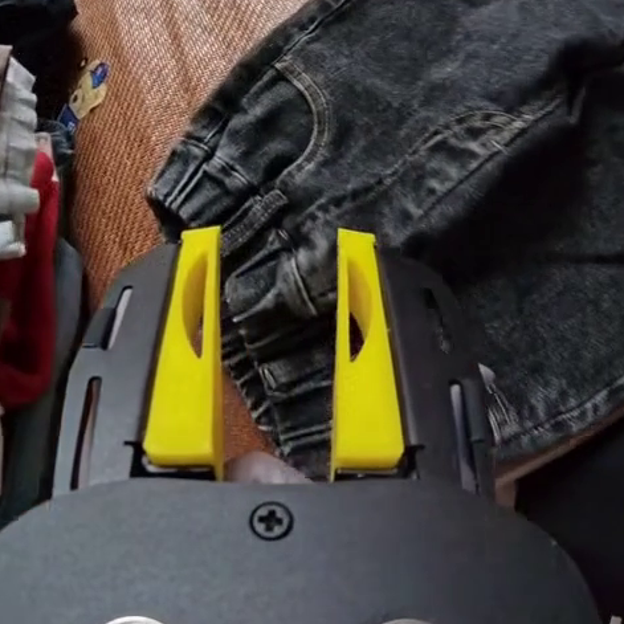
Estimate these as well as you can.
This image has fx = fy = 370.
- Depth estimate for the spot at pixel (105,204), please. I need it in centimetres. A rough figure will do. Leave out the unit.
= 63
- What distance separates the spot at pixel (68,248) from the spot at pixel (100,44)? I need it in centimetres. A rough figure will do. Leave out the unit.
= 53
- Which is nearer to us in this shot, the spot at pixel (9,171) or the spot at pixel (68,248)?
= spot at pixel (9,171)
- Find the depth of the spot at pixel (100,44). I need it in centimetres. A rough figure will do. Leave out the unit.
= 64
- Find the distance between the spot at pixel (58,335) and the camera. I need it in centimetres. A rough figure will do. Leave out the unit.
= 53
